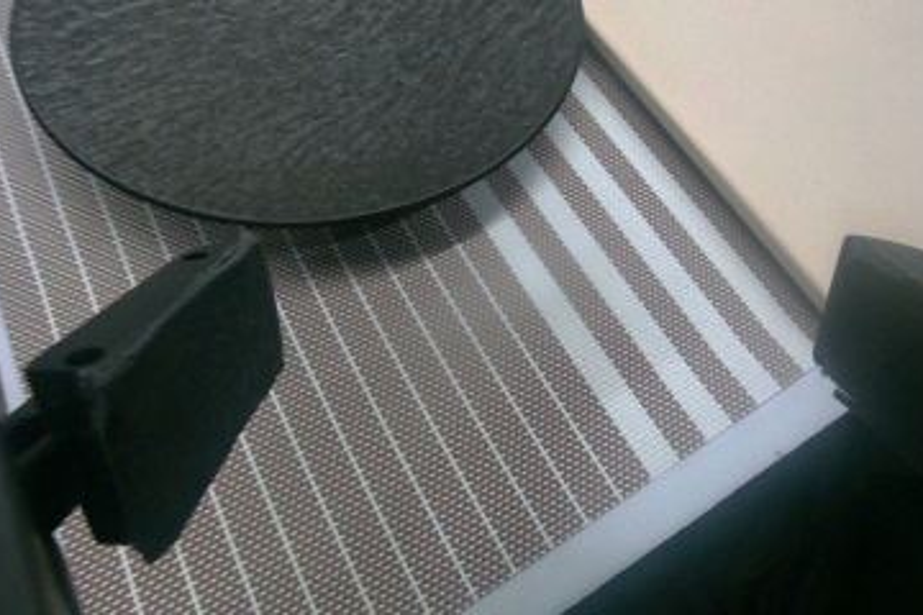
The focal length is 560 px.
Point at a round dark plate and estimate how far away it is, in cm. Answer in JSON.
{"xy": [288, 96], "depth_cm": 21.1}
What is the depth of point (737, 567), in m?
0.165
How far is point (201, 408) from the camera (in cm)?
7.0
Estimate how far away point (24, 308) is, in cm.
17.4
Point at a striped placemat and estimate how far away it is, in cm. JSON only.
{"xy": [483, 424], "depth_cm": 17.5}
